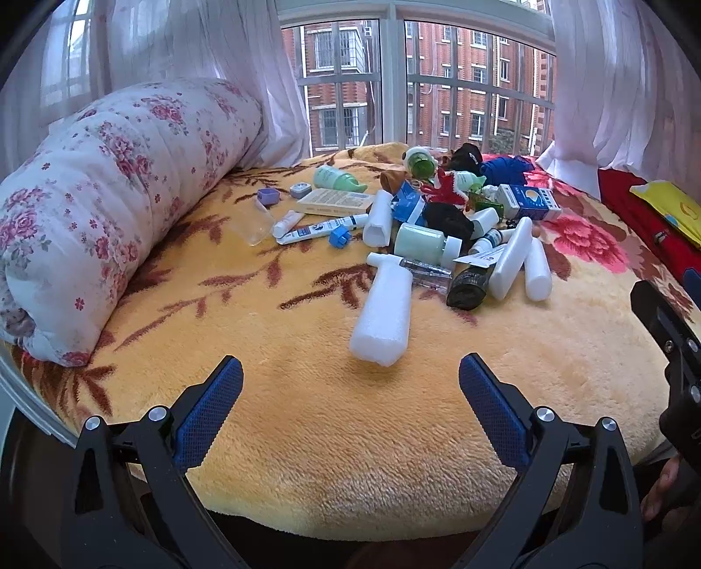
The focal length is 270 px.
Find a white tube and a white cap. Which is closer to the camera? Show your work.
White tube: at (380, 335), depth ~ 16.0 cm
White cap: at (451, 251), depth ~ 26.0 cm
Depths: 16.0 < 26.0
Answer: white tube
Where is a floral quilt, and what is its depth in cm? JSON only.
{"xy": [332, 445], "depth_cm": 12.8}
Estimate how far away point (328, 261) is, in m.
0.291
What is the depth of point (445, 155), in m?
0.493
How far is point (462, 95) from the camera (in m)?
0.585
